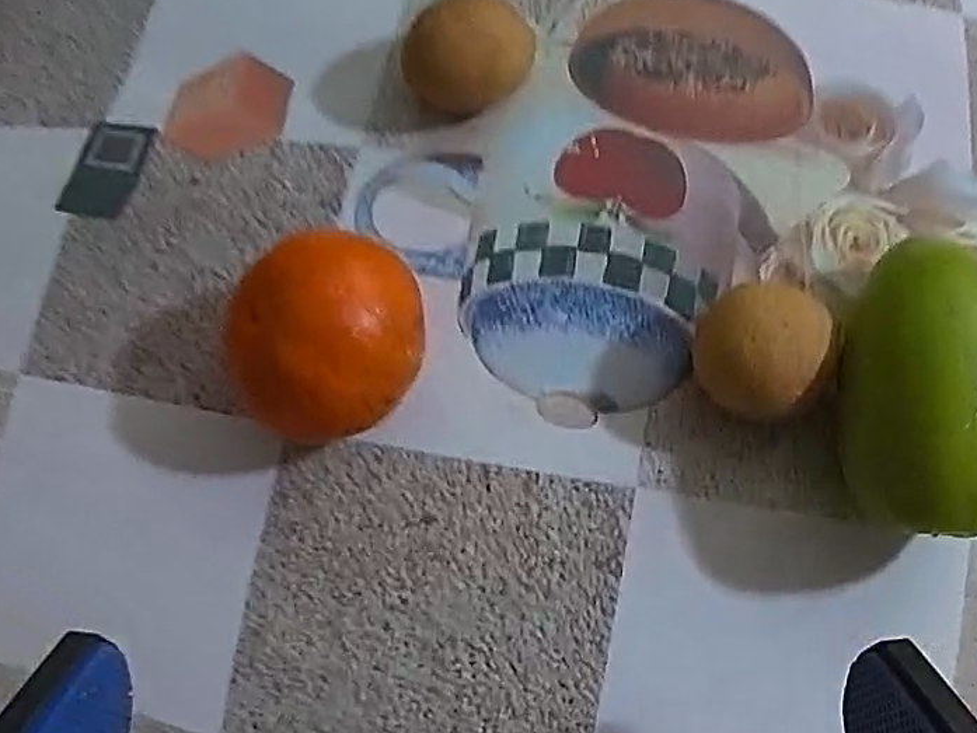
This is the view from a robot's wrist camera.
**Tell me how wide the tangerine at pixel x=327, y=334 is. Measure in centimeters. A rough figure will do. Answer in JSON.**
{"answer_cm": 4}

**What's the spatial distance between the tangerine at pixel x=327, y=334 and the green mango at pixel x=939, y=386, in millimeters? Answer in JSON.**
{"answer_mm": 97}

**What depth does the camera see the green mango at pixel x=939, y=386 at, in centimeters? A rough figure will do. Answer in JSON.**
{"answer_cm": 12}

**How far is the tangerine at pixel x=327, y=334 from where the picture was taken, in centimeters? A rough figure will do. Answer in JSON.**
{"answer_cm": 13}

